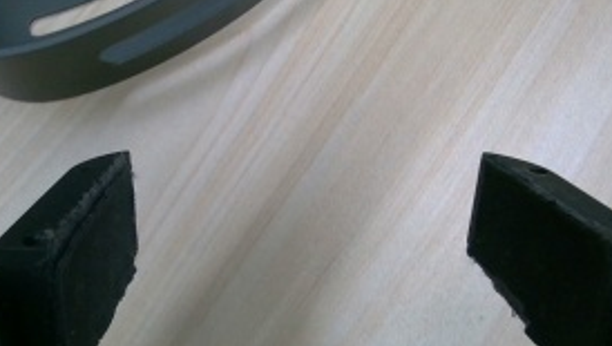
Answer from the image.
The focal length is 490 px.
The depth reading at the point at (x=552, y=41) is 195 millimetres.
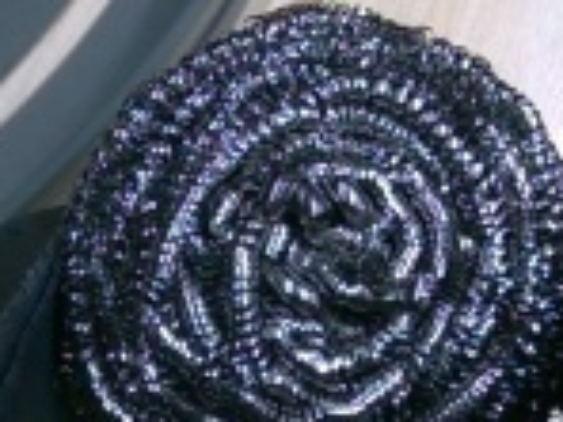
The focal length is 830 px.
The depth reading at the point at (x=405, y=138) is 84 millimetres.
